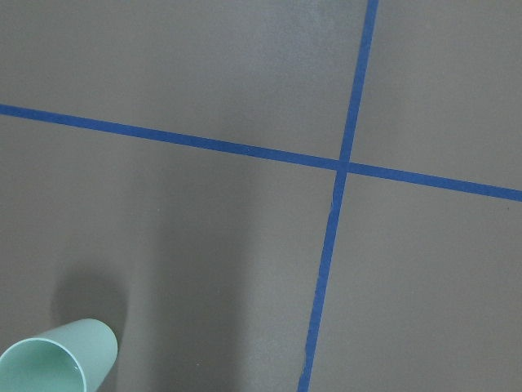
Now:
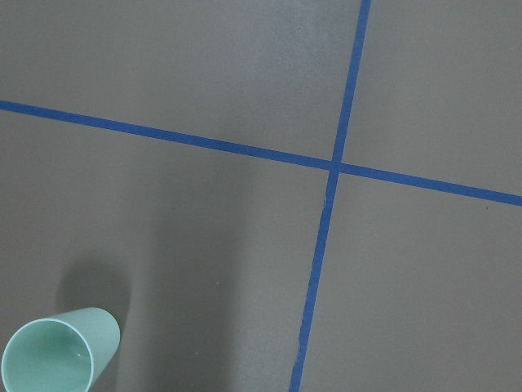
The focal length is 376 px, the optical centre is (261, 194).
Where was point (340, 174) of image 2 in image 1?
[348, 174]
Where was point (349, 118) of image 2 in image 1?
[357, 113]
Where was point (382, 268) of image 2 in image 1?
[393, 274]
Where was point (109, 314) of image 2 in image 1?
[105, 325]
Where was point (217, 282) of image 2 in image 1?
[218, 291]
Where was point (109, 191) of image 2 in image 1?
[102, 196]
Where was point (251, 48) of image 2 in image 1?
[251, 39]
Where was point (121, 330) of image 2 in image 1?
[119, 341]
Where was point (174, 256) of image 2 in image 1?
[173, 264]
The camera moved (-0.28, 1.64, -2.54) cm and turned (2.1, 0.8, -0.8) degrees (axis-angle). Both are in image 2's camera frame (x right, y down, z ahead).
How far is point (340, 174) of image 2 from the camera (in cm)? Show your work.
Same point in image 1: (348, 174)
Lens distortion: small
Corrected for the turn = (348, 174) rotated by (-2.1, -0.8, 0.8) degrees = (343, 189)
Disparity in y = 189 - 174 = 15 px
Pixels from centre = 189 - 194 = -5 px
Depth = (focal length * move down - pixels from centre * move ahead) / disparity = (376 * 1.64 - (-5) * (-2.54)) / 15 = (616.64 - 12.7) / 15 = 603.94 / 15 = 40.3 cm
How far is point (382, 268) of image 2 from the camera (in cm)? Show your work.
Same point in image 1: (393, 274)
Lens distortion: small
Corrected for the turn = (393, 274) rotated by (-2.1, -0.8, 0.8) degrees = (387, 290)
Disparity in y = 290 - 268 = 22 px
Pixels from centre = 290 - 194 = 96 px
Depth = (focal length * move down - pixels from centre * move ahead) / disparity = (376 * 1.64 - 96 * (-2.54)) / 22 = (616.64 - (-243.84)) / 22 = 860.48 / 22 = 39.1 cm
